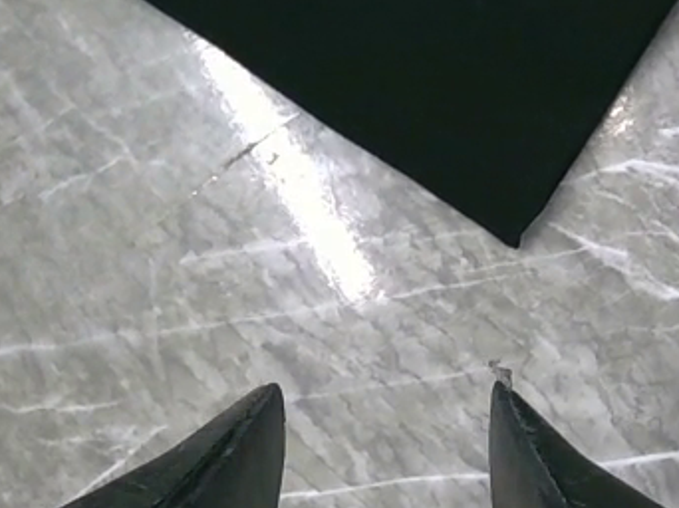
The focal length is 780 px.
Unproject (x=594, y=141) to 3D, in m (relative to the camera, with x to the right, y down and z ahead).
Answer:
(0.093, -0.041, 0.280)

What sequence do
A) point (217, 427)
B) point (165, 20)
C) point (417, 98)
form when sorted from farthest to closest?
point (165, 20) > point (417, 98) > point (217, 427)

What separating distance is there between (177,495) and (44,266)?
0.301 metres

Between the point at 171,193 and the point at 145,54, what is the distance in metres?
0.061

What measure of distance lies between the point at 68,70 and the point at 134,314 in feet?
0.370

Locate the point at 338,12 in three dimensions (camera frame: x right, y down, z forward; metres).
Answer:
(0.000, -0.093, 0.309)

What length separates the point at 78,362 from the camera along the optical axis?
364 mm

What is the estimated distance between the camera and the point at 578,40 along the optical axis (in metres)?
0.277

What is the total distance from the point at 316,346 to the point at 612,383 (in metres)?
0.118

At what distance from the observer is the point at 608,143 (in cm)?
27.8

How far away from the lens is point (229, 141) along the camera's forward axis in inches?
13.19

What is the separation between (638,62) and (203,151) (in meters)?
0.177

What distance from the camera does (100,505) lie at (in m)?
0.091

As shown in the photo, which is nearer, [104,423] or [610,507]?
[610,507]

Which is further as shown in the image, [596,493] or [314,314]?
[314,314]

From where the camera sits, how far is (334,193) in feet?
1.042

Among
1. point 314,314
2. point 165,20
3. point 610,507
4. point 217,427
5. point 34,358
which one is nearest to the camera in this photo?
point 610,507

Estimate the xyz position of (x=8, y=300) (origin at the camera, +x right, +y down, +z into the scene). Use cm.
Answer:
(-15.4, 2.2, 37.8)

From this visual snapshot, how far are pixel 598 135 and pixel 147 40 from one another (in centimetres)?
19.5

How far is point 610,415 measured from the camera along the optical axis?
0.277m

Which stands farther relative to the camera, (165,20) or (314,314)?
(165,20)

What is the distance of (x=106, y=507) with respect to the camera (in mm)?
90

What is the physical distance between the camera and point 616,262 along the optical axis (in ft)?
0.909
